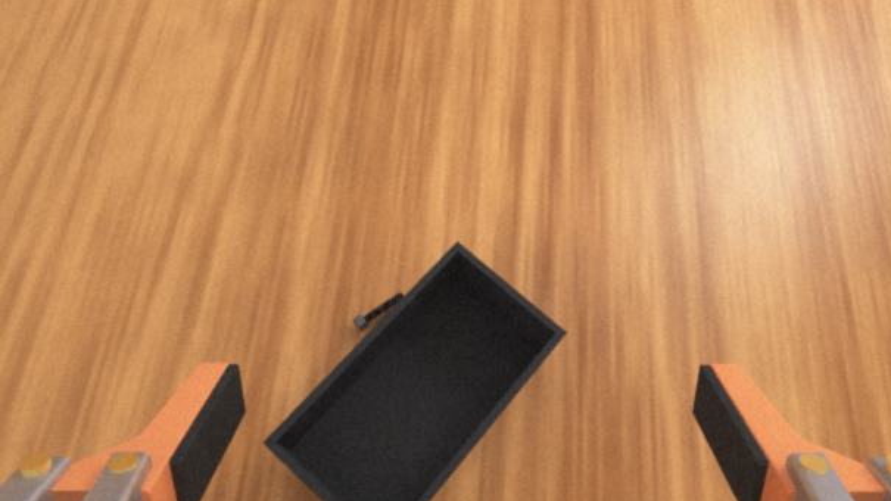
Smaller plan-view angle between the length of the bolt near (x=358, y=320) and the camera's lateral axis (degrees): 37 deg
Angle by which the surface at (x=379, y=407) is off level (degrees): 0 deg
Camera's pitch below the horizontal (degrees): 67 deg
